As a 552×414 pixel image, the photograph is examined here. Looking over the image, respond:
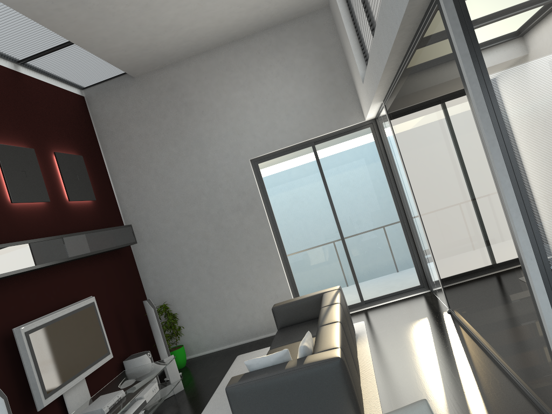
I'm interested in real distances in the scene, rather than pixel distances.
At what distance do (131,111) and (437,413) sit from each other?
6.15m

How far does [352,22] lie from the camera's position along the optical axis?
5985 millimetres

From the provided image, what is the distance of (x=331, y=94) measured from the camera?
7.17 m

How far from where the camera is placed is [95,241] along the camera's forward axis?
6.08 metres

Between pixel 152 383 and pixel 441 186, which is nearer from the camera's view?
pixel 441 186

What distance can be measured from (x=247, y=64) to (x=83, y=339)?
4494mm

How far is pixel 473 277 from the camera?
13.0 feet

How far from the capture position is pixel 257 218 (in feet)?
24.2

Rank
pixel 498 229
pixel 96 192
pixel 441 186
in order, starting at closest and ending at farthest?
pixel 498 229 < pixel 441 186 < pixel 96 192

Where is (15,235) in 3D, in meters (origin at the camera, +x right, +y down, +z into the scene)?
(-2.79, 0.30, 5.13)

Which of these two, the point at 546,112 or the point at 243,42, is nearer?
the point at 546,112

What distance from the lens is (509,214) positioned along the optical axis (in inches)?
102

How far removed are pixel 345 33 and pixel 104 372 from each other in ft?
17.2

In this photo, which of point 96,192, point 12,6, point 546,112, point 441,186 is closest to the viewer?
point 546,112

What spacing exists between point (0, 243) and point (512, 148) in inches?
186

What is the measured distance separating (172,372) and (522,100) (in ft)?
16.8

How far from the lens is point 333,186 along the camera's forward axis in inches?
289

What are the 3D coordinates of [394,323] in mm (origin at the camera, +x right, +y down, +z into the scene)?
(1506, 1479, 6057)

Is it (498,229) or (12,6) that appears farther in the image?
(12,6)

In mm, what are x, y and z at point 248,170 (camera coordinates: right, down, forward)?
(-420, -561, 7369)

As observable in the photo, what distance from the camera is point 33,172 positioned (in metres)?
5.68

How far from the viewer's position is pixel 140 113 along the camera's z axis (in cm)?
757

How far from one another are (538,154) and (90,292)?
541 centimetres
